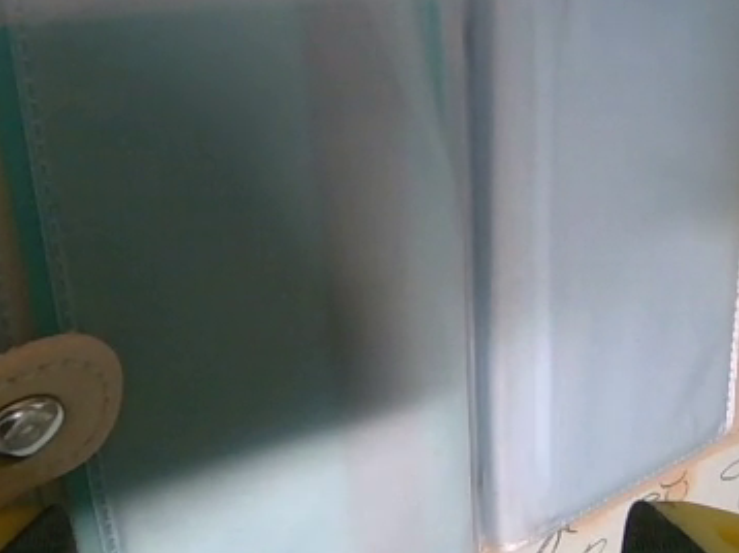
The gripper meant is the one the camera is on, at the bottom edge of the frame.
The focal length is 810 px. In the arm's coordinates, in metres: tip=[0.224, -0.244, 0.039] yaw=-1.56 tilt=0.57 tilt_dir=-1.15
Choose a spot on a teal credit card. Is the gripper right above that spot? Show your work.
Teal credit card: at (223, 205)
Where the gripper would land: (292, 487)
Offset right in the picture ≈ -0.008 m
Offset up in the picture ≈ 0.038 m
Picture right, in the arm's axes = (cos(yaw), sin(yaw)) = (cos(-1.56), sin(-1.56)) = (0.011, -1.000)
Picture up, in the arm's axes = (-sin(yaw), cos(yaw)) = (1.000, 0.011)
Move = offset right · picture right + offset up · picture up = -0.008 · (0.011, -1.000) + 0.038 · (1.000, 0.011) = (0.038, 0.008) m
Target = tip + move = (0.224, -0.244) + (0.038, 0.008) = (0.262, -0.236) m
Distance to move = √(0.038² + 0.008²) = 0.039 m
Lined up (within 0.02 m)? 0.039 ≥ 0.02, so no
